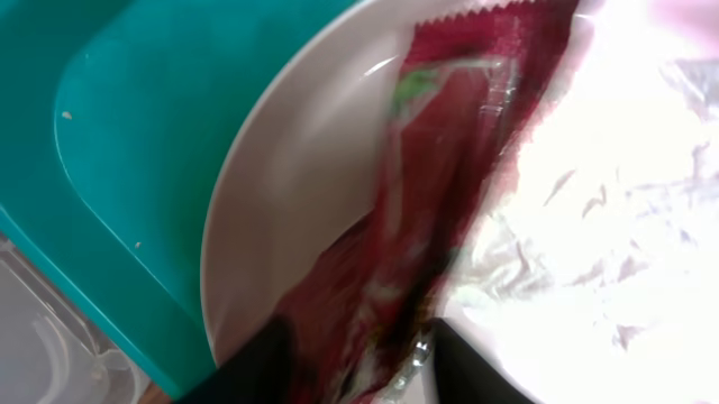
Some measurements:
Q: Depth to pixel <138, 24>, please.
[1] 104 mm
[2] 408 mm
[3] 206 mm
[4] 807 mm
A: 1
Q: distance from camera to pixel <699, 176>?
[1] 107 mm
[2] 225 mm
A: 1
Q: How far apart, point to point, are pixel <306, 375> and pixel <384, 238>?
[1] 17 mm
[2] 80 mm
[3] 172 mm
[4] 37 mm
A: 4
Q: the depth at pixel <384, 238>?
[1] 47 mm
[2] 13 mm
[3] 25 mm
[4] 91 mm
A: 4
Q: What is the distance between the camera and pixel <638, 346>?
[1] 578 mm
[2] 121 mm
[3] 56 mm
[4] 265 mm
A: 2
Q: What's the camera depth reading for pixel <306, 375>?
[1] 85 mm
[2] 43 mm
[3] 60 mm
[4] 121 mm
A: 1
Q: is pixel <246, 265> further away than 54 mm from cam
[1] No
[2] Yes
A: 2
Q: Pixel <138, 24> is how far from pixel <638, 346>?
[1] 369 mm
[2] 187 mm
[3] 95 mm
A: 2
